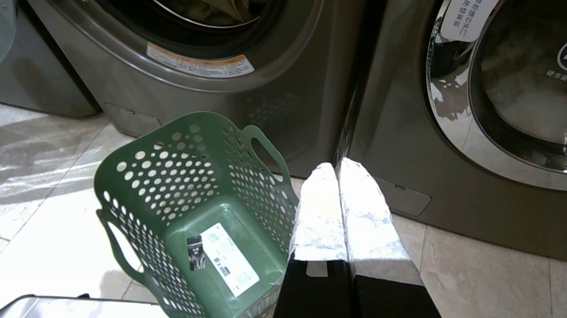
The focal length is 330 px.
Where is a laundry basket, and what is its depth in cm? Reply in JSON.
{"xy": [197, 203], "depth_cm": 88.1}
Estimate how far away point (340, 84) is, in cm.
66.5
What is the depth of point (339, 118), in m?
0.751
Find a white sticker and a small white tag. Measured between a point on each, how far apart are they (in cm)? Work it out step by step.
White sticker: pixel (238, 275), depth ≈ 82.9 cm
Small white tag: pixel (458, 24), depth ≈ 44.9 cm
Gap across the image ≈ 58.8 cm
Depth gap = 82.9 - 44.9 = 38.0 cm
Straight-line distance = √(gap across the image² + depth gap²) = √(58.8² + 38.0²) = 70.0 cm
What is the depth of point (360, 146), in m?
0.760
